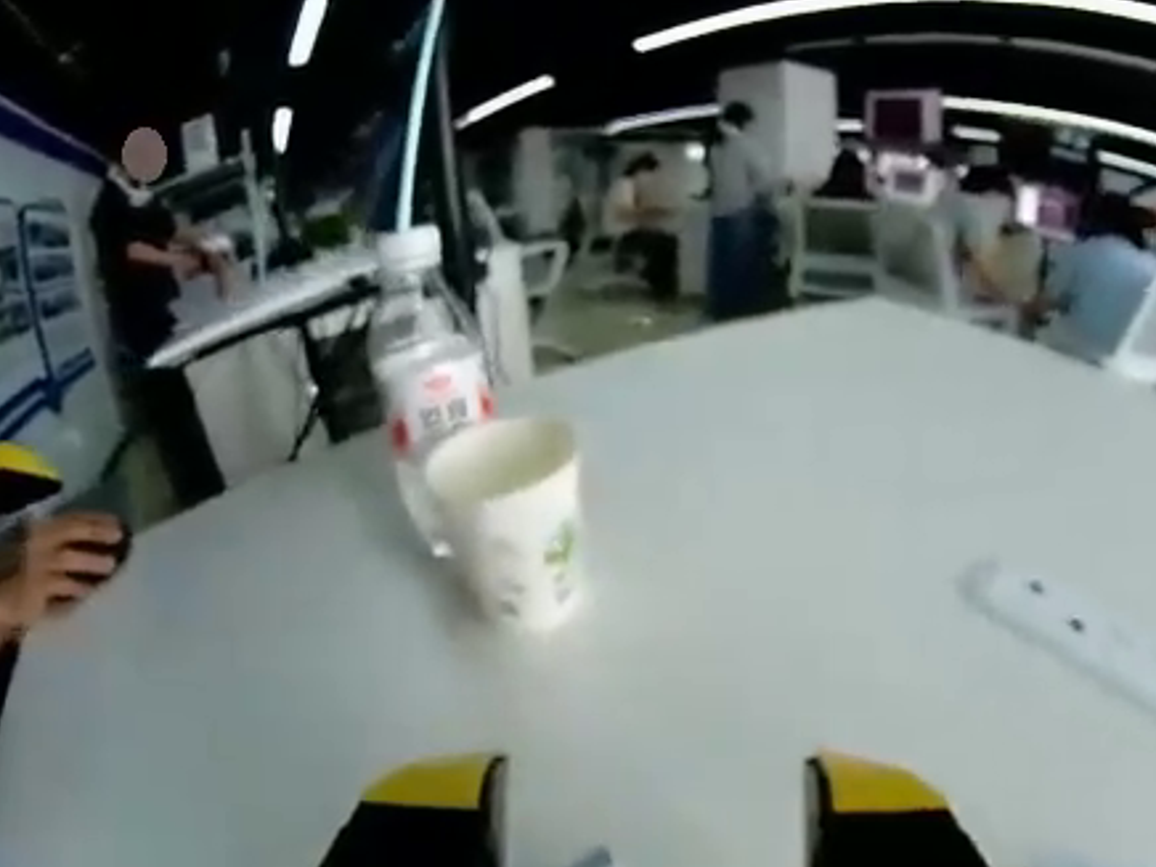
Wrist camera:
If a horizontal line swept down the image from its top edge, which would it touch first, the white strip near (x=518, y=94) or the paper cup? the white strip
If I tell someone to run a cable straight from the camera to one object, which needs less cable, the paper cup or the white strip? the paper cup
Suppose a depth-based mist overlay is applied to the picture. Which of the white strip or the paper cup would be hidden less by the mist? the paper cup
